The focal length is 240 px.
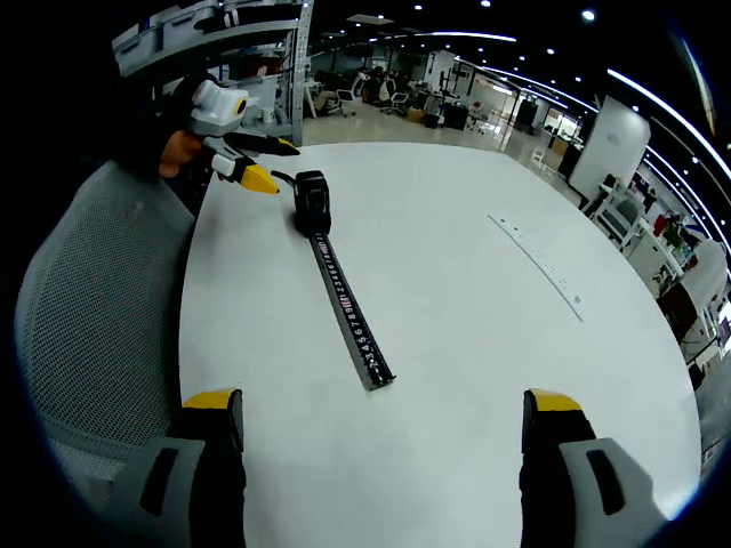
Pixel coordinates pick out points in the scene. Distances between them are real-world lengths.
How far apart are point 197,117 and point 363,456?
16.61 inches

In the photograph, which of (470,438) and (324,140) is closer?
(470,438)

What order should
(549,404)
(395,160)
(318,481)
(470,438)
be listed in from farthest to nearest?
(395,160) > (470,438) > (318,481) > (549,404)

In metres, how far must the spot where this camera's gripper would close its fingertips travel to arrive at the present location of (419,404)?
0.118

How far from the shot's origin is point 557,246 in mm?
454

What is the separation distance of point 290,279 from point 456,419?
0.256 meters

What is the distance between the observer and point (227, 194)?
1.374 ft

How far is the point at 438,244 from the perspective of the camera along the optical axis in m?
0.379

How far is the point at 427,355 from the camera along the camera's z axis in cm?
25.4

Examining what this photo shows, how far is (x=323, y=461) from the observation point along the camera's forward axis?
0.169m

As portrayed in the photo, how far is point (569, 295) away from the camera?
0.350 m

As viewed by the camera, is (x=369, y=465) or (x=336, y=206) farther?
(x=336, y=206)

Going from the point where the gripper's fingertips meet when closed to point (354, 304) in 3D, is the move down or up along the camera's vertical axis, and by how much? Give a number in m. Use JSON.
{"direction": "up", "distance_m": 0.035}

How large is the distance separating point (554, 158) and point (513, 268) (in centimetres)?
594.5

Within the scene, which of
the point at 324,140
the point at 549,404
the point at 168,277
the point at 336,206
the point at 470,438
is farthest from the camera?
the point at 324,140

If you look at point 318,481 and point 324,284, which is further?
point 324,284

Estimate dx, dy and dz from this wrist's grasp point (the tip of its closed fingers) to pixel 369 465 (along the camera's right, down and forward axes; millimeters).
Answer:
(-9, 105, 47)

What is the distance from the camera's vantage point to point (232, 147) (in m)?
0.230

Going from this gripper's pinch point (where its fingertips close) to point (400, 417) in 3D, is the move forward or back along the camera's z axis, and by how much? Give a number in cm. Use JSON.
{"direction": "forward", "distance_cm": 8.2}

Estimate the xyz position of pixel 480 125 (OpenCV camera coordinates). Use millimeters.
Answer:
(2354, -3472, 4210)

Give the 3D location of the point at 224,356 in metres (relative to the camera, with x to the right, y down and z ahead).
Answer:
(-0.163, 0.083, 0.218)

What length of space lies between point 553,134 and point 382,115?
13.663 feet

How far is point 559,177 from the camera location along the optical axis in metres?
3.653

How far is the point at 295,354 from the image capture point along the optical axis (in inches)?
9.29

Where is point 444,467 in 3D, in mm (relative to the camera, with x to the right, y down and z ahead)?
(67, 179, 174)

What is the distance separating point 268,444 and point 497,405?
0.239 m

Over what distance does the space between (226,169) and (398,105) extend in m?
5.320
